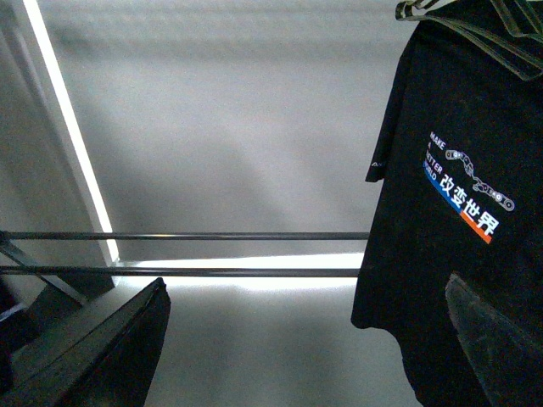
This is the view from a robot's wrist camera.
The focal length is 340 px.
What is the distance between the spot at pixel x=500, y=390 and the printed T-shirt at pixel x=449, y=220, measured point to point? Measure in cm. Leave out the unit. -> 53.7
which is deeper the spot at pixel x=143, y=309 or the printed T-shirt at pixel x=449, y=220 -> printed T-shirt at pixel x=449, y=220
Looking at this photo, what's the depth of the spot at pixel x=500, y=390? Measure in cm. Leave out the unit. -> 7.9
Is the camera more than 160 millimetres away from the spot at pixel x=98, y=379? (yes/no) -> no
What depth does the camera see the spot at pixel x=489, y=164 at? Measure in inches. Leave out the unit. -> 18.9
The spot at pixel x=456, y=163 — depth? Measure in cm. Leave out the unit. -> 54.4
